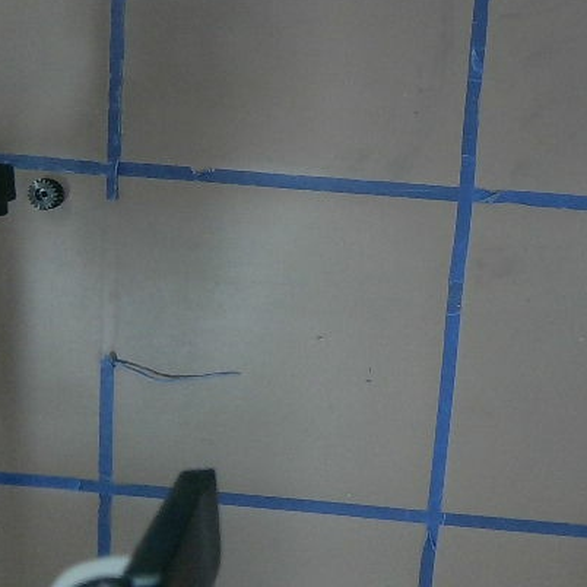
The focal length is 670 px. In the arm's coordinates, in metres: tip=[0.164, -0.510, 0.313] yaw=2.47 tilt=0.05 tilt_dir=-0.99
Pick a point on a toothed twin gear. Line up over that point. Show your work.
Toothed twin gear: at (47, 193)
Spot straight below the gripper: (410, 284)
Error right in the image ≈ -0.255 m
Error up in the image ≈ 0.067 m
Image right, in the arm's axes = (cos(yaw), sin(yaw)) = (cos(2.47), sin(2.47)) = (-0.783, 0.622)
Image up, in the arm's axes = (-sin(yaw), cos(yaw)) = (-0.622, -0.783)
Move = error right · image right + error up · image up = -0.255 · (-0.783, 0.622) + 0.067 · (-0.622, -0.783) = (0.158, -0.211) m
New position = tip + move = (0.164, -0.510) + (0.158, -0.211) = (0.322, -0.721) m
Length of the move = √(0.158² + (-0.211)²) = 0.264 m
Lined up to begin with (within 0.02 m)? 0.264 ≥ 0.02, so no
